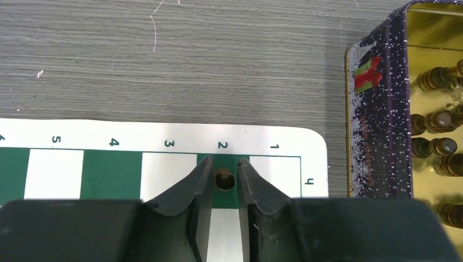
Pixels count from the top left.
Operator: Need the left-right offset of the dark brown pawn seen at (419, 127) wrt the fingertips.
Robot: 13.7 cm right
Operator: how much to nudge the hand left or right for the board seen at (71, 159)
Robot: 10.2 cm left
